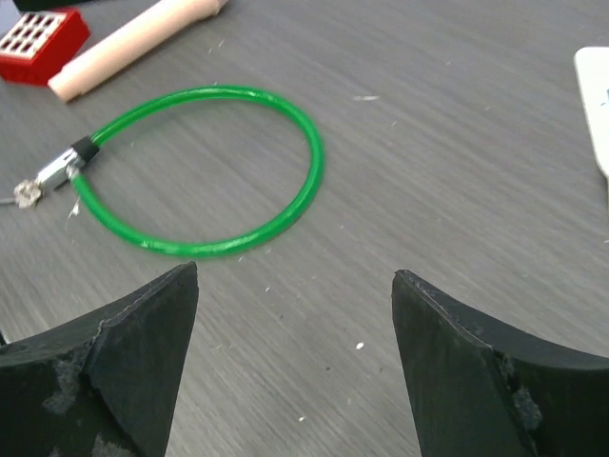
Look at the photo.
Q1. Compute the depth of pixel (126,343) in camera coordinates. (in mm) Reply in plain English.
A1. Pixel (126,343) is at a depth of 90mm.

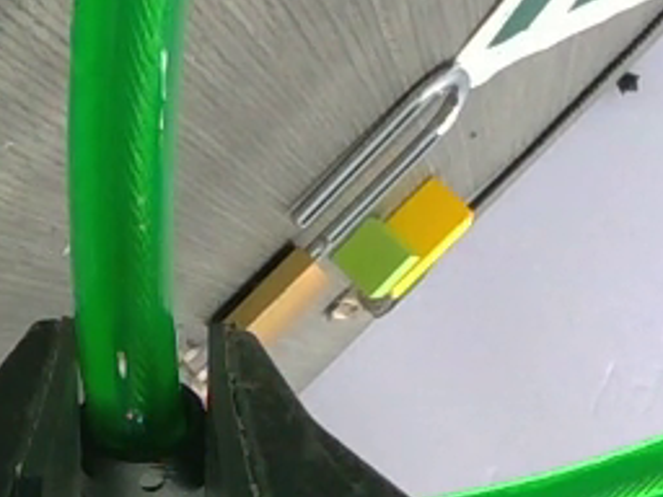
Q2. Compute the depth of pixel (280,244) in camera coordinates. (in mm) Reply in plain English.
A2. Pixel (280,244) is at a depth of 398mm.

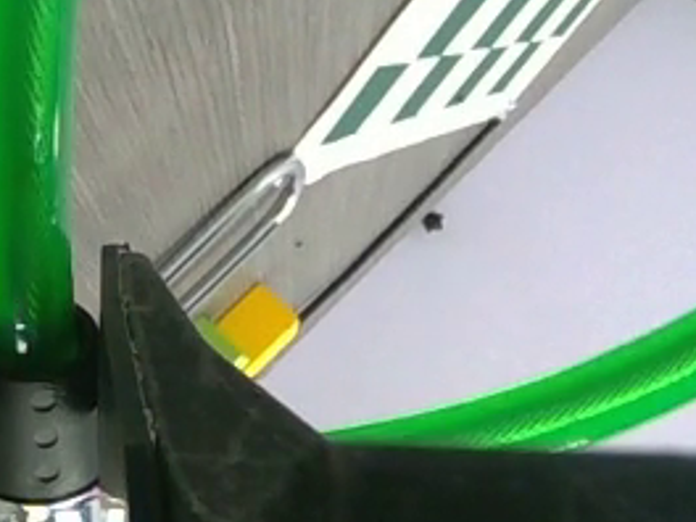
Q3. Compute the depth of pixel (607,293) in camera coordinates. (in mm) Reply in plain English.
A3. Pixel (607,293) is at a depth of 841mm.

